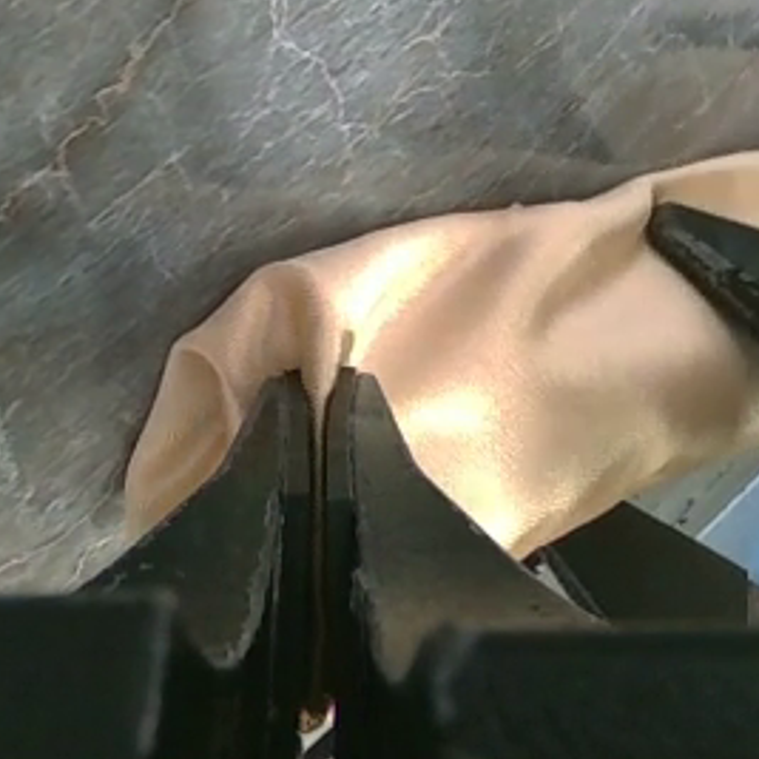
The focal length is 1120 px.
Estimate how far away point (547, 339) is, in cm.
18.4
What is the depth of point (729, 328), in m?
0.21
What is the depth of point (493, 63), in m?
0.16
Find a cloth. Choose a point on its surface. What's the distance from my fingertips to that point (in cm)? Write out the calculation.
Where the fingertips would meet: pixel (322, 394), depth ≈ 14.9 cm
Cloth: pixel (555, 376), depth ≈ 18.3 cm
Forward = object depth - fingertip depth = 18.3 - 14.9 = 3.4 cm
Right of the fingertips ≈ 3.8 cm
Down from the fingertips ≈ 0.1 cm
Straight-line distance = √(forward² + right² + down²) = √(3.4² + 3.8² + 0.1²) = 5.1 cm
